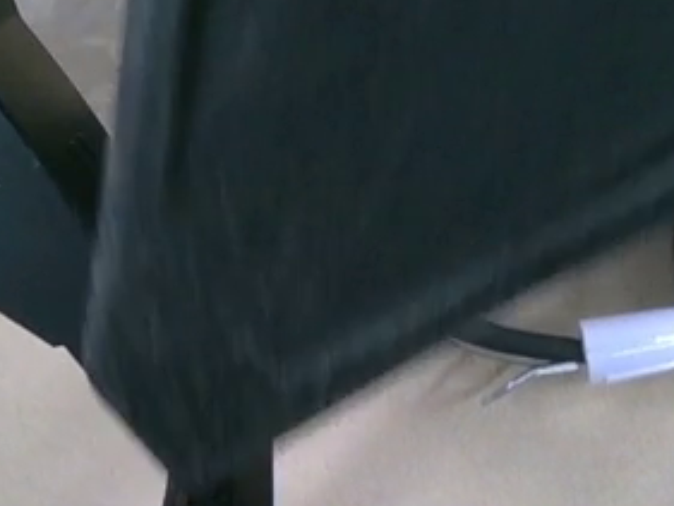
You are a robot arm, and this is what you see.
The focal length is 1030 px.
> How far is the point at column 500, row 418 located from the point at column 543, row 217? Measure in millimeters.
261
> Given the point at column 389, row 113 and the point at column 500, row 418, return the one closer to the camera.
point at column 389, row 113
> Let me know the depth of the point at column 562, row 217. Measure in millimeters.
62
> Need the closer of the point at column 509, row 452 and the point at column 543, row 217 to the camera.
point at column 543, row 217
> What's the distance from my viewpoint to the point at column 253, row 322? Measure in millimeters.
66
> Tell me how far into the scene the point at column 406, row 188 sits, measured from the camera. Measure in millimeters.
63
